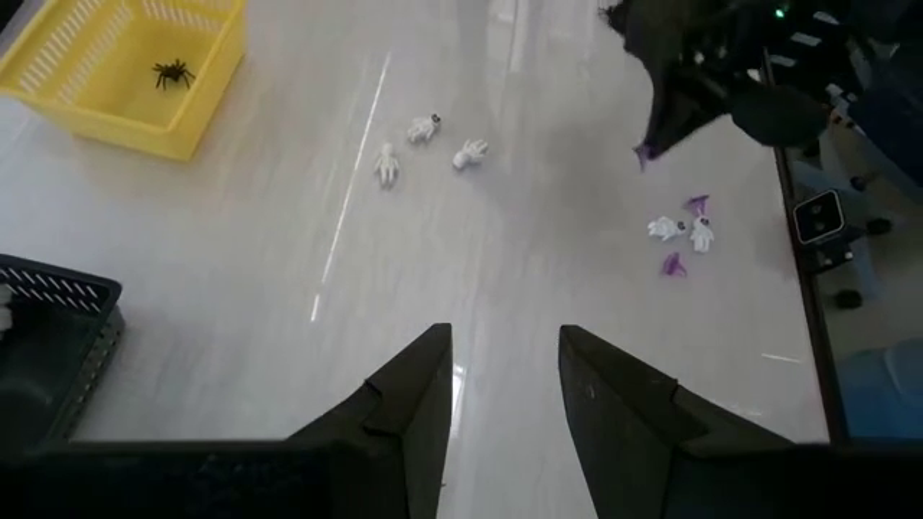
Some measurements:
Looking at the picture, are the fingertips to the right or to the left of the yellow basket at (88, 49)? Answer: right
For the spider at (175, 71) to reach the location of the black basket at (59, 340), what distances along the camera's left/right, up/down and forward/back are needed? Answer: left: 0.6 inches, down: 8.2 inches, back: 3.5 inches
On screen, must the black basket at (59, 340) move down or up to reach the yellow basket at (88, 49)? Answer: up
